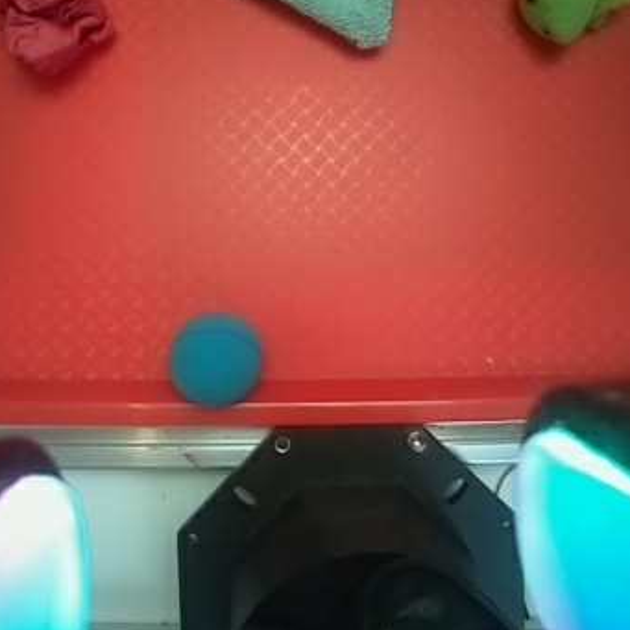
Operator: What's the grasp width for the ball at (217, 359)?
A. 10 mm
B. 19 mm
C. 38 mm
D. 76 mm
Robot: C. 38 mm
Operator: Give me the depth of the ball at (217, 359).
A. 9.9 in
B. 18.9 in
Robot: A. 9.9 in
